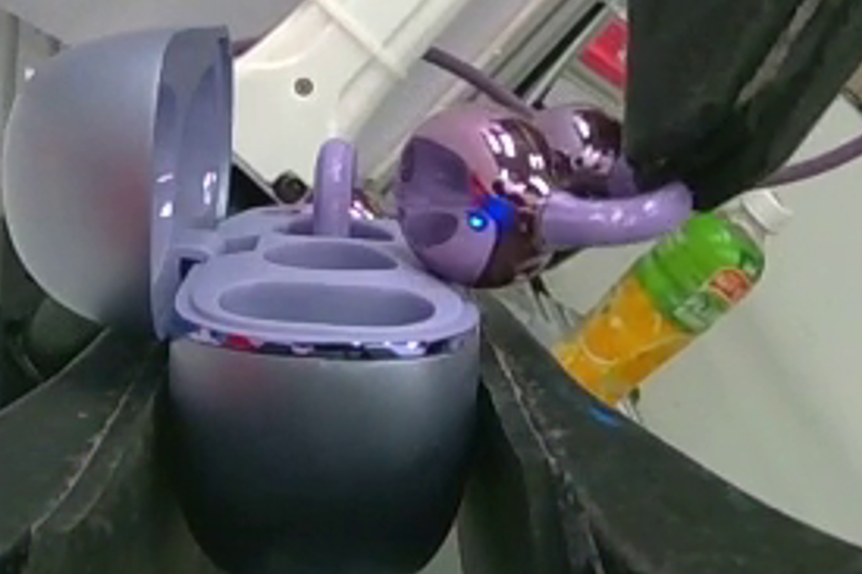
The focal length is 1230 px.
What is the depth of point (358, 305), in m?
0.108
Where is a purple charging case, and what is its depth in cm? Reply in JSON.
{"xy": [324, 356], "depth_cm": 9.6}
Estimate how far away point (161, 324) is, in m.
0.106
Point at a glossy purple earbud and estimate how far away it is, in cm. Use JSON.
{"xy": [484, 205], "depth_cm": 12.0}
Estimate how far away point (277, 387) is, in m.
0.097
